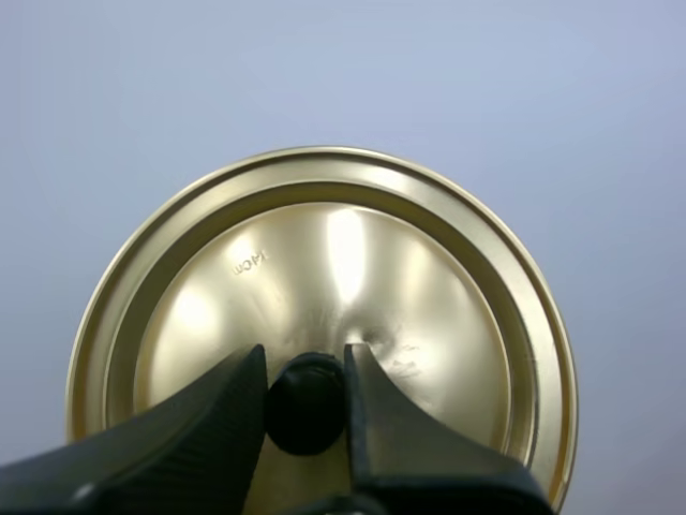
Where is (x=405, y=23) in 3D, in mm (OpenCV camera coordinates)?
(42, -180, 319)

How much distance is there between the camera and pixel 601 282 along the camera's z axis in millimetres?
325

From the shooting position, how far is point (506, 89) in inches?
12.66

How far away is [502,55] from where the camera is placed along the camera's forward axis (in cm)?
32.0

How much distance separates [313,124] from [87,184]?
7.01 inches

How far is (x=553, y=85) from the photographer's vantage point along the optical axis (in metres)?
0.323

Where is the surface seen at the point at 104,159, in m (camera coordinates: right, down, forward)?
(-0.187, -0.074, 0.315)

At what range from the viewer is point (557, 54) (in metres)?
0.322

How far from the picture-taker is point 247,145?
0.313 m

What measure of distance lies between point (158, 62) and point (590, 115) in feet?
1.100

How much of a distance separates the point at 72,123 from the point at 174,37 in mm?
101

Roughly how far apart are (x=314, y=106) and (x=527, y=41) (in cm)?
17.4

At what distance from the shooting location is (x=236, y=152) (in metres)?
0.313

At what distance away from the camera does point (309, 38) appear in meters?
0.318
